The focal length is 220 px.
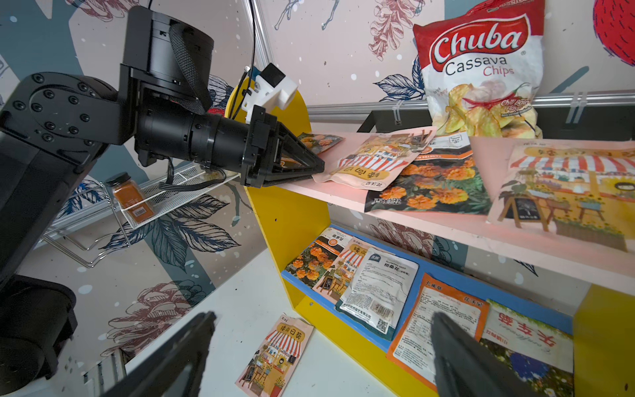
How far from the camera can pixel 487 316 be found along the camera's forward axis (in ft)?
1.193

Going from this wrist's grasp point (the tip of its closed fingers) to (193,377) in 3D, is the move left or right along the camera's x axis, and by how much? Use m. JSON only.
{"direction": "left", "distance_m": 0.049}

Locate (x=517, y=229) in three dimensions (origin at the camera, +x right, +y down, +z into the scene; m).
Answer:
(0.149, 0.024, 0.167)

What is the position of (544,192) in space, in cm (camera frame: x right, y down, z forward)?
(19.3, -0.3, 19.0)

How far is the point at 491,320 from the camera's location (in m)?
0.359

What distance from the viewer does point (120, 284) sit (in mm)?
604

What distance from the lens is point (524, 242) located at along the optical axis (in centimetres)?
15.9

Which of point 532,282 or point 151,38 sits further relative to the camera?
point 532,282

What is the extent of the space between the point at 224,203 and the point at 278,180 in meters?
0.560

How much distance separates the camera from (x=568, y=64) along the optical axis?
35.3 centimetres

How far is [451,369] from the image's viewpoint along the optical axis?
8.7 cm

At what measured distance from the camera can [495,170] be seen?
9.15 inches

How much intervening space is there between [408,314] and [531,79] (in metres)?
0.391

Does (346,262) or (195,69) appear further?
(346,262)

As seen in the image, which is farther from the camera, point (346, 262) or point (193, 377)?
point (346, 262)

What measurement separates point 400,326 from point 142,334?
2.436ft

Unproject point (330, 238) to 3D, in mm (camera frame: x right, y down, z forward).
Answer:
(33, 105, 597)

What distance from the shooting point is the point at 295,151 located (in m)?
0.287

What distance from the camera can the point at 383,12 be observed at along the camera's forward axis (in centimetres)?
48.5

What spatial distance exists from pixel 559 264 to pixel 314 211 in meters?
0.475

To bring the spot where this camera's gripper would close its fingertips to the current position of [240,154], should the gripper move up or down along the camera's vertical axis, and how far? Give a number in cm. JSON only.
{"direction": "up", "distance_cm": 9.4}

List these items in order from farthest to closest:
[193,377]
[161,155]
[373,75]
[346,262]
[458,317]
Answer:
[373,75] → [346,262] → [458,317] → [161,155] → [193,377]

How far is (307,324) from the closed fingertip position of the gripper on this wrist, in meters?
0.541

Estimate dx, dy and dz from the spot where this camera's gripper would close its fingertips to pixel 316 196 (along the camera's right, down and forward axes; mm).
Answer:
(-3, -50, 198)

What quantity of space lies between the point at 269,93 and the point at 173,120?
12.4cm

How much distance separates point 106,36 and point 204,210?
0.453 metres

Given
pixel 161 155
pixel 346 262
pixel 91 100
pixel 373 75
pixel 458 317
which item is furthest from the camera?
pixel 373 75
